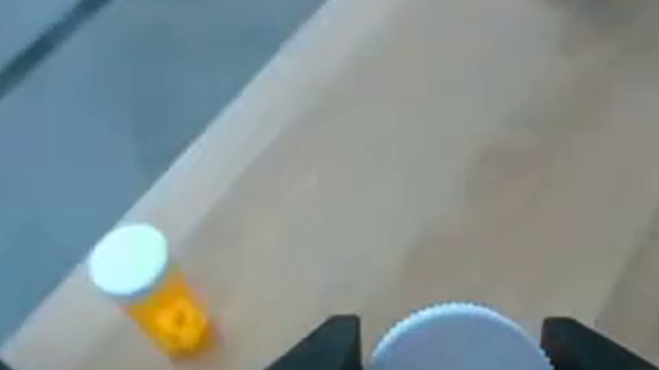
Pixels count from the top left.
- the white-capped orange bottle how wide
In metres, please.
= 0.022
